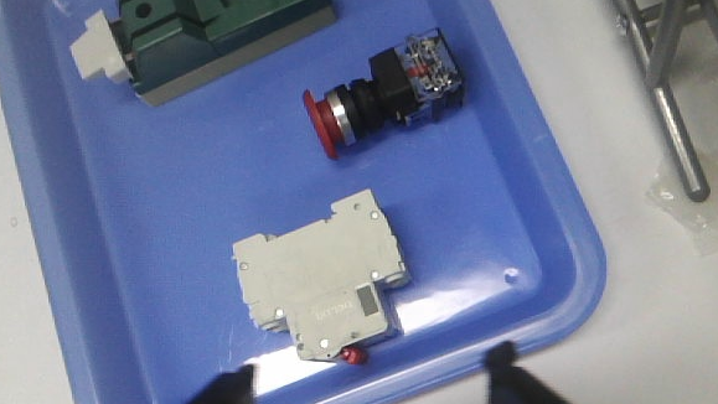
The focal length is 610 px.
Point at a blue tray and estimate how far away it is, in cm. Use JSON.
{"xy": [143, 195], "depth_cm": 34.7}
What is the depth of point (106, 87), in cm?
36.4
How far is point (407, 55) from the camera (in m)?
0.303
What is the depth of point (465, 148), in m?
0.319
